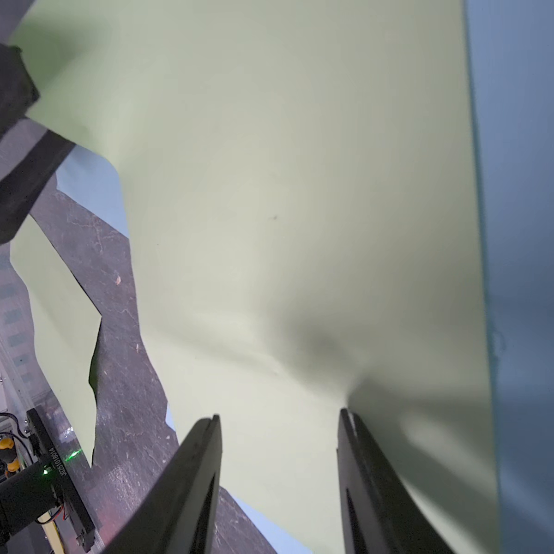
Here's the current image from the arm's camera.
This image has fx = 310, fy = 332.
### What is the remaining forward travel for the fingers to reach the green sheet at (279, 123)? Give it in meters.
0.029 m.

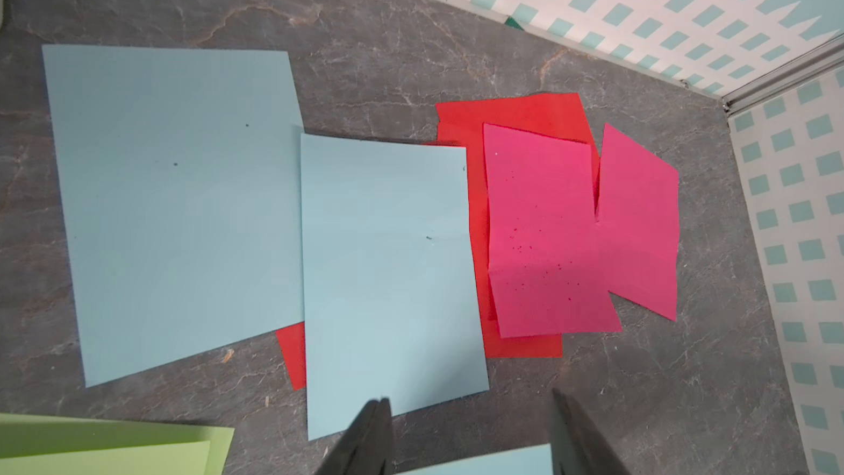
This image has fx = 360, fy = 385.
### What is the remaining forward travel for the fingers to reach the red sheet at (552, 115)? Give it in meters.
0.378 m.

